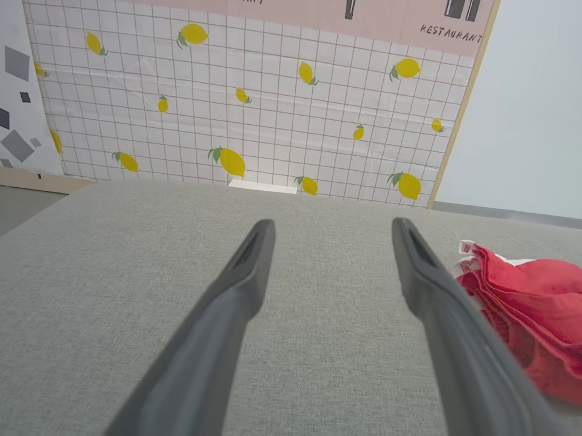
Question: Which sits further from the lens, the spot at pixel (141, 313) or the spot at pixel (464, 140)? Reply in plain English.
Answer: I'd go with the spot at pixel (464, 140).

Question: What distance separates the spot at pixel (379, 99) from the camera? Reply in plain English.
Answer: I'd estimate 0.818 m.

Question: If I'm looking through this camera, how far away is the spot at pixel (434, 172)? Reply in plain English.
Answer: About 0.907 m.

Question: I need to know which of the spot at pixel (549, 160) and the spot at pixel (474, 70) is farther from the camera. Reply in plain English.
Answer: The spot at pixel (549, 160) lies farther out.

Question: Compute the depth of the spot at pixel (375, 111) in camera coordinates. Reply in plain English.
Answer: 0.837 m.

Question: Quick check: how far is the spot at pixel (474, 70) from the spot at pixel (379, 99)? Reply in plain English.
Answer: About 0.272 m, straight-line.

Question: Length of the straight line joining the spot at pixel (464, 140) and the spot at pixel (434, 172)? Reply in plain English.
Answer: The distance is about 0.202 m.

